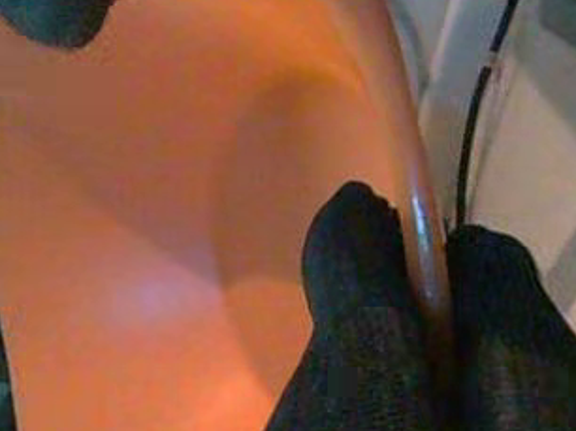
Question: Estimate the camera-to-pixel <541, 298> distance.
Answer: roughly 7.4 cm

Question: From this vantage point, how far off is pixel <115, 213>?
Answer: roughly 23.6 cm

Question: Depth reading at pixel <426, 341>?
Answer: roughly 7.4 cm

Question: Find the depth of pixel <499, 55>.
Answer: roughly 43.9 cm

